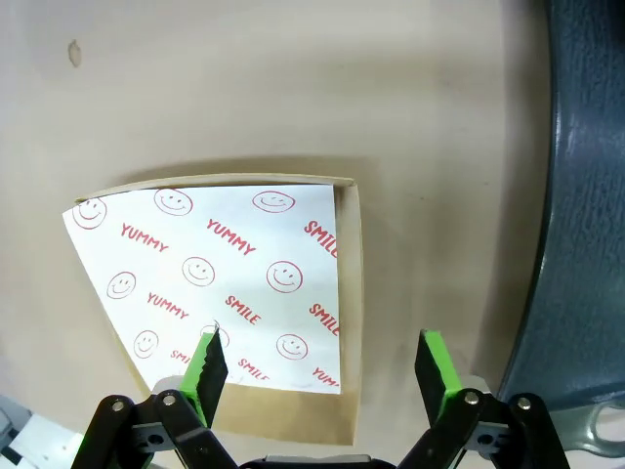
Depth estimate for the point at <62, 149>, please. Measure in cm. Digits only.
16.7
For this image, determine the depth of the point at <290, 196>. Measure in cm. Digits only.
14.6
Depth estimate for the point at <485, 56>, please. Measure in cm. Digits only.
12.1
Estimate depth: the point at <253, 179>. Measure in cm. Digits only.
14.5
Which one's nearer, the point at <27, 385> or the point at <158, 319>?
point at <158, 319>
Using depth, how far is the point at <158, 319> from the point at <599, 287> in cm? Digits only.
23.9
